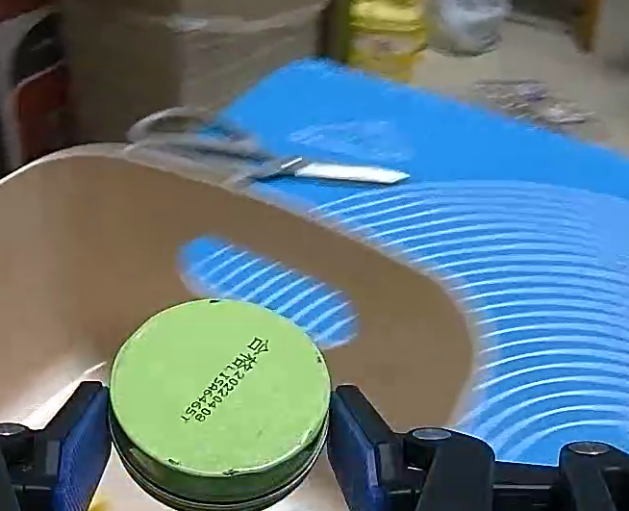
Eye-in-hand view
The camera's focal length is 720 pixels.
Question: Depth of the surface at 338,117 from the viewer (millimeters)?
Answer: Close to 557 millimeters.

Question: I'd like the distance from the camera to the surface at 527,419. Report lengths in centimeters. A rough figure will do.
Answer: Maybe 35 centimeters.

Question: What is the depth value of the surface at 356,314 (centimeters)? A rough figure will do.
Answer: That's 27 centimeters.

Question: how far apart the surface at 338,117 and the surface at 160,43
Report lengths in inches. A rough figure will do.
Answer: Roughly 19 inches.

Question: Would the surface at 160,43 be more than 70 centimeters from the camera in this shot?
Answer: yep

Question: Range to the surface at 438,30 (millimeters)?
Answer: Maybe 1665 millimeters.

